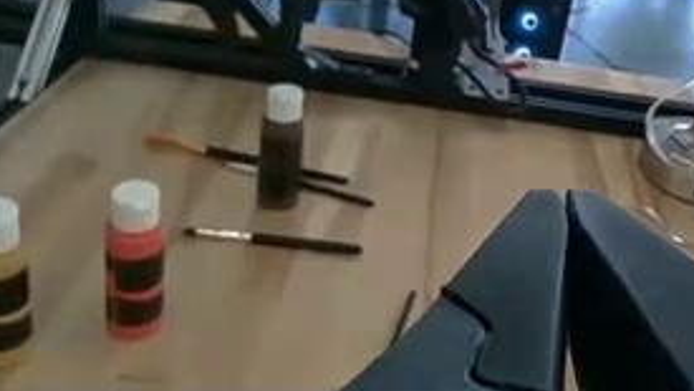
is the surface at (x=624, y=256) closer than 50 mm to the camera
Reply YES or NO. -> NO
The surface at (x=273, y=256) is how far from the camera? -> 632 mm
Which is farther away in this picture, the surface at (x=11, y=296) or the surface at (x=281, y=140)? -> the surface at (x=281, y=140)
Need to know the nearer one: the surface at (x=500, y=359) or the surface at (x=190, y=389). -> the surface at (x=500, y=359)
